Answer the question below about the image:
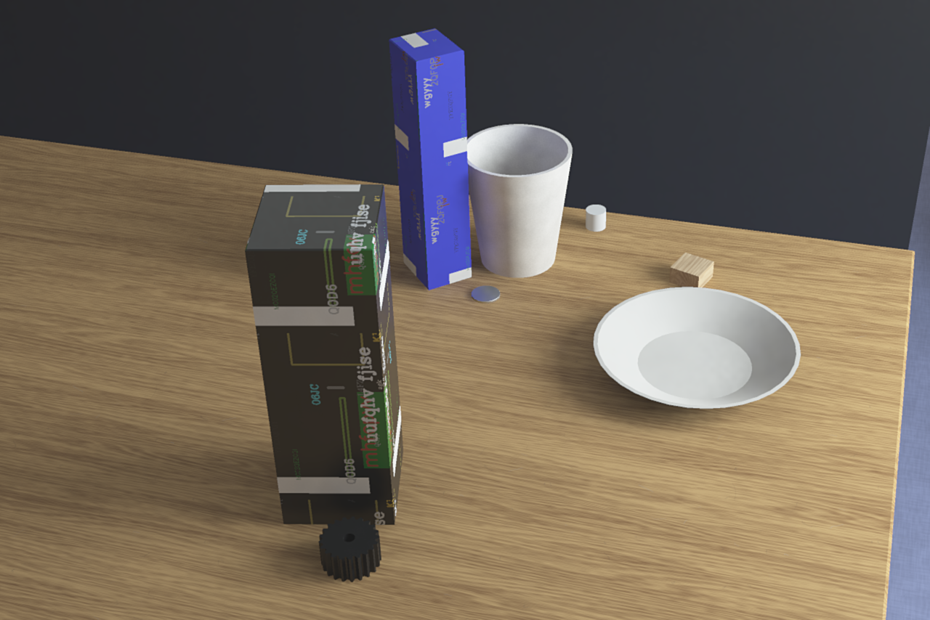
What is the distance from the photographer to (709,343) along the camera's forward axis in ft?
3.434

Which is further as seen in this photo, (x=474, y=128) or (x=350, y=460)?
(x=474, y=128)

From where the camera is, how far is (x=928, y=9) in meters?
1.390

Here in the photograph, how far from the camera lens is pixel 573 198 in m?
1.631

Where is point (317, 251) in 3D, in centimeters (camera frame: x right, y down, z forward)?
(-8.2, -3.2, 78.7)

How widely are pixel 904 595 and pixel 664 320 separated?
94.9cm

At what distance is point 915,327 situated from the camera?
7.591 feet

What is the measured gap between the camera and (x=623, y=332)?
1.046m

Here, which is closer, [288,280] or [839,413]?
[288,280]

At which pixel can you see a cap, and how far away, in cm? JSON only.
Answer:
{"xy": [596, 218], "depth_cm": 118.0}

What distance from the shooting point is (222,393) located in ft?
3.355

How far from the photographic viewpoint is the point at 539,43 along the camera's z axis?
1.533 meters

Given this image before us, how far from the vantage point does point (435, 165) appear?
1.064 metres

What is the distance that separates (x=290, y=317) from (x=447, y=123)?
0.289 metres

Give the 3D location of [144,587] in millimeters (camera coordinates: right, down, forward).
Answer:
(-196, 170, 866)

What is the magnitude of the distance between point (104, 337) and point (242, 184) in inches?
9.56

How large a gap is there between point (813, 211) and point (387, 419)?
82.9 centimetres

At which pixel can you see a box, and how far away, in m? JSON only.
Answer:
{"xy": [328, 350], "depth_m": 0.826}

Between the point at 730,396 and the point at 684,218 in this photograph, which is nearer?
the point at 730,396
